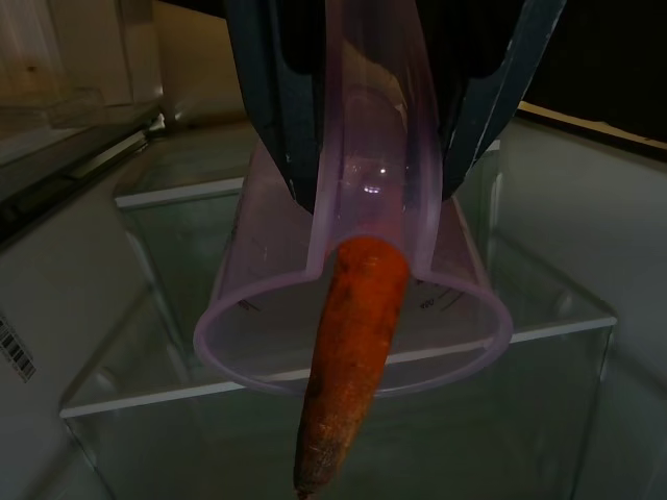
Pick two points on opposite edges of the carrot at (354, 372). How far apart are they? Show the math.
Actual size ≈ 1.8 cm
Edges: (311, 362), (380, 379)
Size in pixels = √((380 − 311)² + (379 − 362)²) = 71 px
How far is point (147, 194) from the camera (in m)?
0.452
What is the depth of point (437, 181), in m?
0.078
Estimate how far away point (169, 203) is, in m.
0.465
